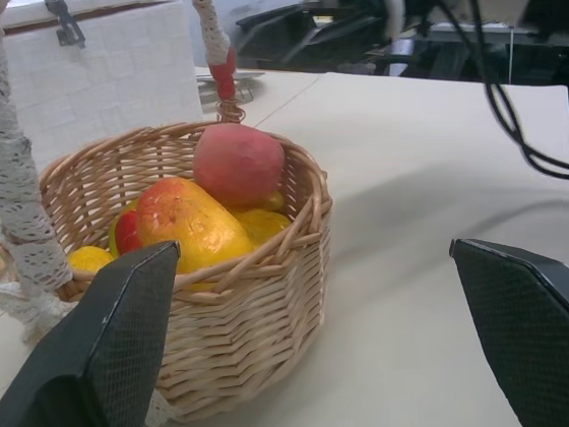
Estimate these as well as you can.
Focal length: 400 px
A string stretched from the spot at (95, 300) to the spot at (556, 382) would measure 0.079 metres.
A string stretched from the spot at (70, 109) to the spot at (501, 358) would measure 0.519 metres.
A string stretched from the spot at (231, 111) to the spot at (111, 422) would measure 0.292 metres.
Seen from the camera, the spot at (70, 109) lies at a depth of 0.474 metres.
